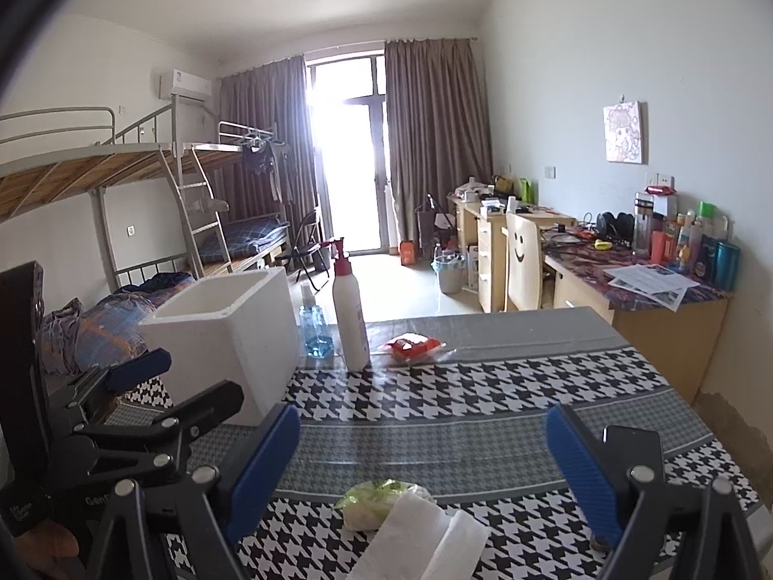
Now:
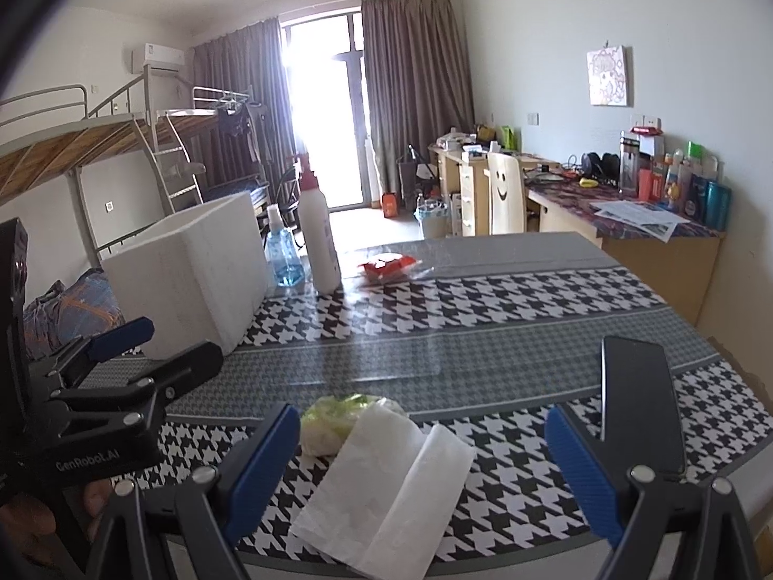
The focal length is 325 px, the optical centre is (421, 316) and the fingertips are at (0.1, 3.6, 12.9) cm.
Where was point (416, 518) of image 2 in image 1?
out of view
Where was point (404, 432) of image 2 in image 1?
[432, 516]
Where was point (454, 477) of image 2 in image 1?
[472, 552]
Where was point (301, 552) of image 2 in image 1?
out of view
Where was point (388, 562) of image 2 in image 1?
out of view
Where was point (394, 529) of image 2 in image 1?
out of view
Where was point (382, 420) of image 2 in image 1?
[415, 506]
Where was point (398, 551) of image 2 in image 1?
out of view
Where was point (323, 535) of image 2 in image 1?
out of view
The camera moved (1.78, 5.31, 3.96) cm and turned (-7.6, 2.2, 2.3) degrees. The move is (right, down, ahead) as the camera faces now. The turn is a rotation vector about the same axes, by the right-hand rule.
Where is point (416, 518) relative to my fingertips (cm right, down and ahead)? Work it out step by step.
In image 1: out of view, so can't triangulate
Depth by eye ~ 15.9 cm
Right of the camera ~ -0.3 cm
Down from the camera ~ 11.5 cm
From the fingertips = (right, down, depth) - fingertips = (-0.3, 11.5, 15.9) - (0.1, 3.6, 12.9) = (-0.4, 7.9, 3.0) cm
Would closing now pinch that exact spot? no
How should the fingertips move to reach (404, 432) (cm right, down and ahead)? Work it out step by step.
In image 1: (432, 516)
Lens distortion: too large to triangulate
Depth by eye ~ 21.2 cm
Right of the camera ~ -1.2 cm
Down from the camera ~ 7.9 cm
From the fingertips = (right, down, depth) - fingertips = (-1.2, 7.9, 21.2) - (0.1, 3.6, 12.9) = (-1.3, 4.3, 8.3) cm
Would closing now pinch that exact spot? no
